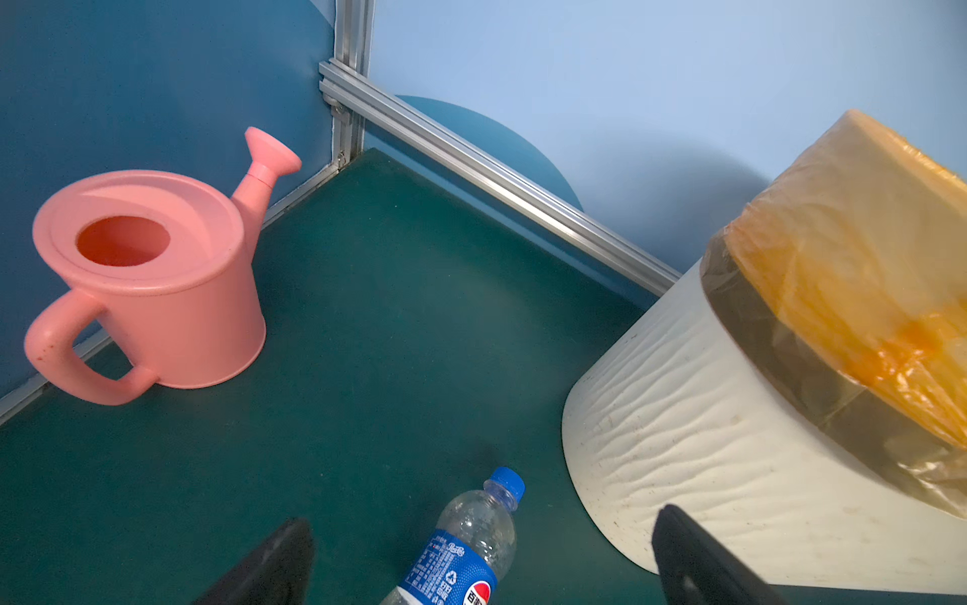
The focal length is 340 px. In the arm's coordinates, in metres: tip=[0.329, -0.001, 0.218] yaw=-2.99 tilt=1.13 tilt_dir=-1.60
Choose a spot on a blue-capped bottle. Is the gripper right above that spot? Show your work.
Blue-capped bottle: pixel (461, 545)
Going straight down, the gripper lands at: (369, 575)
Error right in the image ≈ 0.051 m
Error up in the image ≈ 0.014 m
Image right, in the arm's axes = (cos(yaw), sin(yaw)) = (cos(-2.99), sin(-2.99)) = (-0.989, -0.151)
Image up, in the arm's axes = (-sin(yaw), cos(yaw)) = (0.151, -0.989)
Move = error right × image right + error up × image up = 0.051 × (-0.989, -0.151) + 0.014 × (0.151, -0.989) = (-0.048, -0.022) m
Target = tip + move = (0.329, -0.001) + (-0.048, -0.022) = (0.281, -0.023) m
Distance to move = √((-0.048)² + (-0.022)²) = 0.053 m
Lined up (within 0.02 m)? 0.053 ≥ 0.02, so no
